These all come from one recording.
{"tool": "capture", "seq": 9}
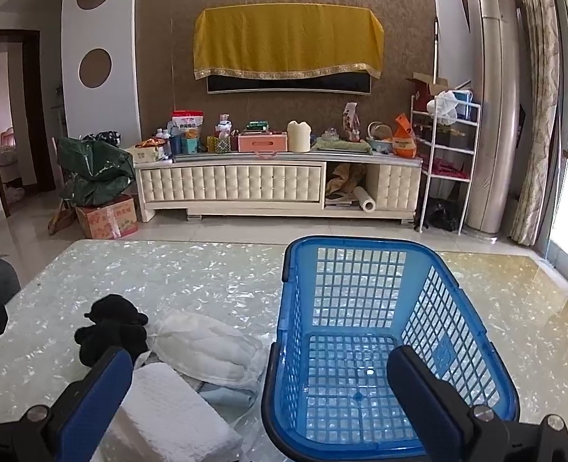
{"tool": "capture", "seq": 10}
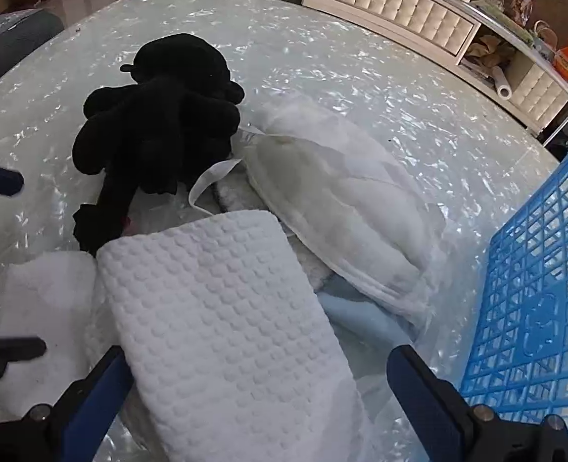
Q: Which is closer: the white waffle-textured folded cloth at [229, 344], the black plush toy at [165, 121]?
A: Going with the white waffle-textured folded cloth.
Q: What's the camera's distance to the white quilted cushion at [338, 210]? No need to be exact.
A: I'd estimate 15 cm.
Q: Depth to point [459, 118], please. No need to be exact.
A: Its depth is about 27 cm.
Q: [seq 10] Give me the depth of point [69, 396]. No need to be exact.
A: 6 cm, roughly.
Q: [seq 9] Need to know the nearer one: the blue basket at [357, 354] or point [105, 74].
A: That would be the blue basket at [357, 354].
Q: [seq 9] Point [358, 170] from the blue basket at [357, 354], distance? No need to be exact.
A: Best guess: 171 cm.
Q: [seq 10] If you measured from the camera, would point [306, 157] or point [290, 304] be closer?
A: Closer: point [290, 304]
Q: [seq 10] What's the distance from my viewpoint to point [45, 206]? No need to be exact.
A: Somewhere near 16 cm.
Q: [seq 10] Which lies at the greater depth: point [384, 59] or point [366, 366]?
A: point [384, 59]
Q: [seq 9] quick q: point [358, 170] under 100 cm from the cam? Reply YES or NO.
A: NO
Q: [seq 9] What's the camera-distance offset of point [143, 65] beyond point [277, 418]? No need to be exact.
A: Roughly 157 cm.
